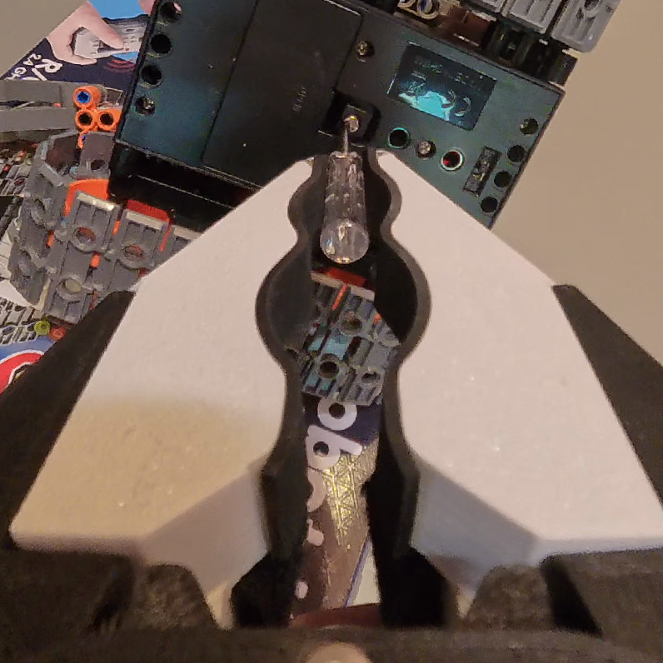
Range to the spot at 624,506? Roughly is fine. 69 millimetres
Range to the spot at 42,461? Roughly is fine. 74 millimetres
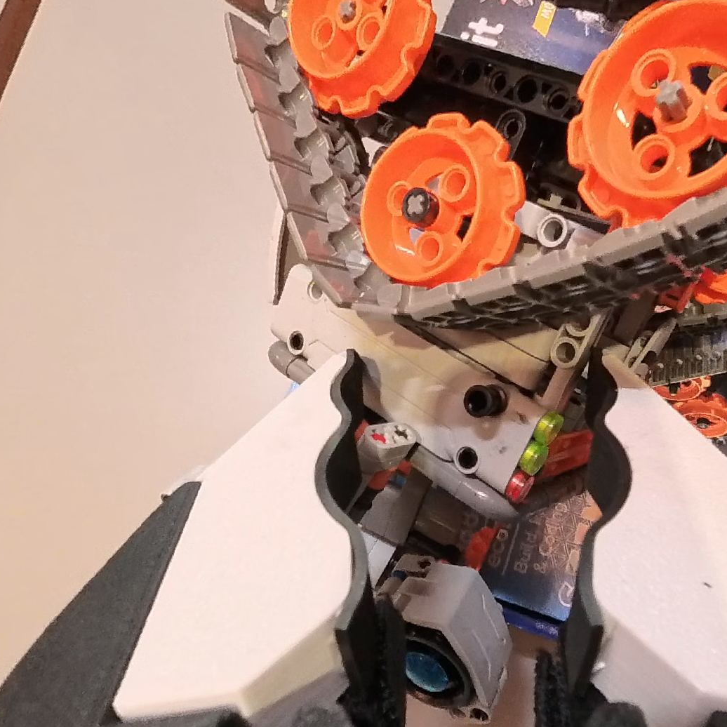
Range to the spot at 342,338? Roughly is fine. 147 millimetres
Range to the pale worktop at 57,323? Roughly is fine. 346 millimetres
